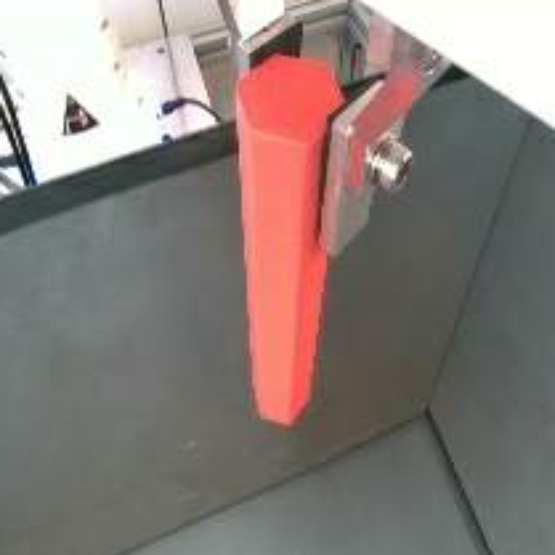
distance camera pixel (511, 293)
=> 34.2 centimetres.
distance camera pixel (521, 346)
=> 33.0 centimetres.
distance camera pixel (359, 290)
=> 34.3 centimetres.
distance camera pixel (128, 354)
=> 31.2 centimetres.
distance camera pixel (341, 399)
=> 35.6 centimetres.
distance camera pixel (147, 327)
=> 31.2 centimetres.
